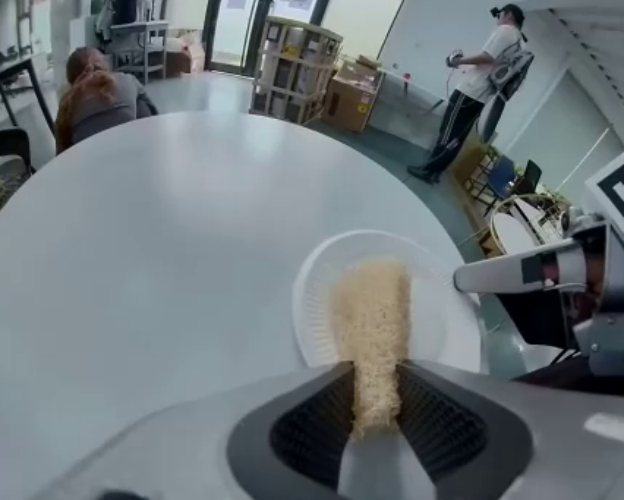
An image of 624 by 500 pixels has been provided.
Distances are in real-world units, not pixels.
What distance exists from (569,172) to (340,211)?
554.4 centimetres

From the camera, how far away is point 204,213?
0.195 metres

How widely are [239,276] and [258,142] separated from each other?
7.90 inches

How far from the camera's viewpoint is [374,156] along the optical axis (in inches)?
84.06

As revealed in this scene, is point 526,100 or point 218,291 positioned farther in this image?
point 526,100

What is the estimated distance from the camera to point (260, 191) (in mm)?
226

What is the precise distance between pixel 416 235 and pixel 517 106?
427.8cm

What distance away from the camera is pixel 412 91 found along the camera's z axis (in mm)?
2272

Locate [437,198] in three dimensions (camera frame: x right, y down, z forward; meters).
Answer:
(1.276, -0.554, 2.014)

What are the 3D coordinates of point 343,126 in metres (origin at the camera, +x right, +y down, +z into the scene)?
(0.311, -1.444, 2.394)

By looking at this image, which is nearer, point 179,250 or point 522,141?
point 179,250

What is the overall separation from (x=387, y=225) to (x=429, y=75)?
346.2cm

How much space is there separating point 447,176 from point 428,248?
9.838ft

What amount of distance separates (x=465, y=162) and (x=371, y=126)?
166.6 cm

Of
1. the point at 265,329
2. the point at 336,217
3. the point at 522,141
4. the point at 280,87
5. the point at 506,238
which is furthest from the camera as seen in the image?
the point at 522,141

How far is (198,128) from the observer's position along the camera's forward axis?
0.286 metres

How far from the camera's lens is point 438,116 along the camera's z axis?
2.412 m

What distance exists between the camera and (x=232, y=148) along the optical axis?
26.6 centimetres

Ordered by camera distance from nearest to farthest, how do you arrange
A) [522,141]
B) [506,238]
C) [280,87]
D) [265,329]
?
[265,329]
[506,238]
[280,87]
[522,141]

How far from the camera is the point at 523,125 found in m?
2.321

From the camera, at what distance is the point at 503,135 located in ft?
8.414

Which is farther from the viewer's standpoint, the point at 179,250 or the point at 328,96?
the point at 328,96

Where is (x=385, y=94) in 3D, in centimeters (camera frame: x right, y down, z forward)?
(83.3, -200.1, 237.4)
